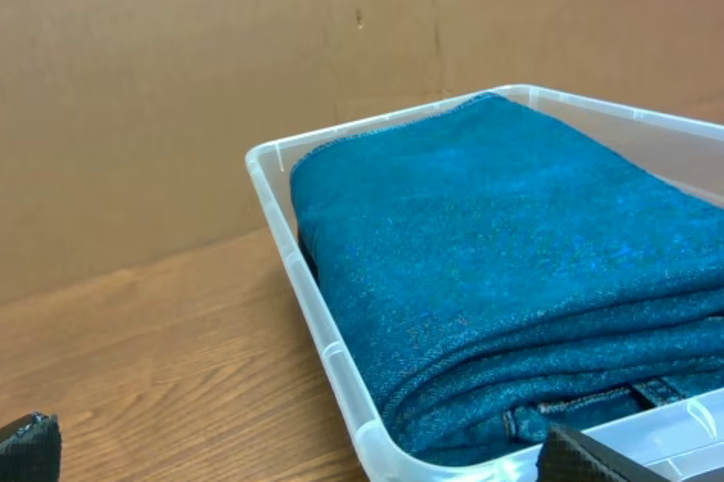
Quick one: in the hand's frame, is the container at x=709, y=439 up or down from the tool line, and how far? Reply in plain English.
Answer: In the gripper's own frame, the vertical correction needed to align with the container at x=709, y=439 is 2.6 cm down.
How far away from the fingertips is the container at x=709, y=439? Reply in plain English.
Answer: Measured from the fingertips, the container at x=709, y=439 is 11.7 cm away.
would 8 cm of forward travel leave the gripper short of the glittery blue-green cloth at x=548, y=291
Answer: Yes
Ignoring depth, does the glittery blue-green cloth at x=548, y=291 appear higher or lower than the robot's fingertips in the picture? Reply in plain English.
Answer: The glittery blue-green cloth at x=548, y=291 is higher in the picture.
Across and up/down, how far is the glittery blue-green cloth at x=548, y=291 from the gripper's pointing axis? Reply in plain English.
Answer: To line the gripper up with the glittery blue-green cloth at x=548, y=291 in its own frame, it should move 10.6 cm to the right and 2.8 cm down.
